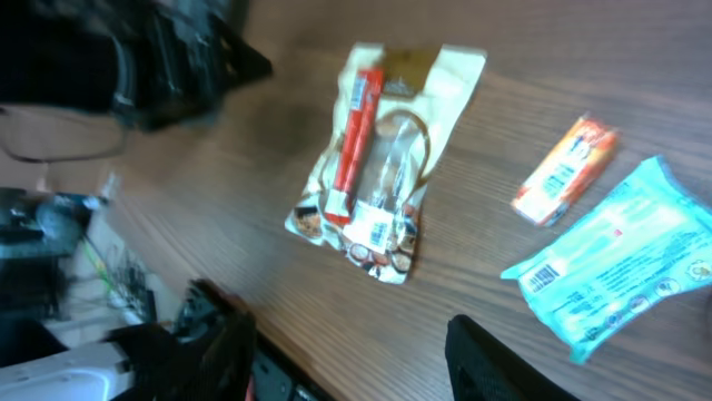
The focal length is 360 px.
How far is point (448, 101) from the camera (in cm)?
32.8
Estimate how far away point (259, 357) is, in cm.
43.4
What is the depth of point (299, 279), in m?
0.441
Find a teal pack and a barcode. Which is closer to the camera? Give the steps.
Teal pack: at (631, 256), depth: about 23.4 cm
Barcode: at (545, 276), depth: about 26.6 cm
Comparison: 23.4 < 26.6
Closer to the camera: teal pack
